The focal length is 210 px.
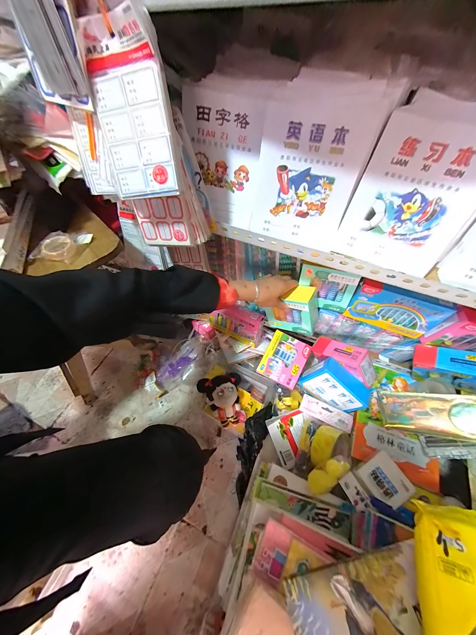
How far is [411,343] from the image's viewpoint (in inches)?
19.31

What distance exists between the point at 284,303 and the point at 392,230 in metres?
0.236

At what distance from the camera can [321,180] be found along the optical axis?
0.337m

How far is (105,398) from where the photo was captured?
721mm

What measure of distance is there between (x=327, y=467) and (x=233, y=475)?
0.313 m

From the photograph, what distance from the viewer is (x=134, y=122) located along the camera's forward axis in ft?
0.855

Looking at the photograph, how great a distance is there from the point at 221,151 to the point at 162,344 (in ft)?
2.146

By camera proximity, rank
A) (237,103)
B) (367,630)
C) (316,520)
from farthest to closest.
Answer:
1. (316,520)
2. (237,103)
3. (367,630)

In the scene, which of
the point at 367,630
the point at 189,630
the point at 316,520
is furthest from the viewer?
the point at 189,630

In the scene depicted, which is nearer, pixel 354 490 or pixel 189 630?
pixel 354 490

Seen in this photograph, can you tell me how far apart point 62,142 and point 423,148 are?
55.4cm

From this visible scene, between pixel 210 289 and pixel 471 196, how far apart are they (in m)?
0.387

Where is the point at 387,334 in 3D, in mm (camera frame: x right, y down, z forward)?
(364, 42, 505)

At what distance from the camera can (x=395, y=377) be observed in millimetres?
537

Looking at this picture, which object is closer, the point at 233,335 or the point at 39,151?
the point at 39,151

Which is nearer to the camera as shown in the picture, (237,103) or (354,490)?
(237,103)

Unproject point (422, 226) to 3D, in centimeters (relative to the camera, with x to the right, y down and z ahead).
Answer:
(28.4, -14.0, 31.9)

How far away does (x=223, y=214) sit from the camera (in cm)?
41.4

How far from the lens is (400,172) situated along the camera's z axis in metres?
0.307

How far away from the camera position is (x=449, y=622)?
0.212 m

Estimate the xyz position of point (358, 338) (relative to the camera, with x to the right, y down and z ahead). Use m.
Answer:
(0.320, 0.056, 0.553)

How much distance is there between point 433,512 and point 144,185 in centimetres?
57.5

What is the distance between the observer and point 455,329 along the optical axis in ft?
1.329
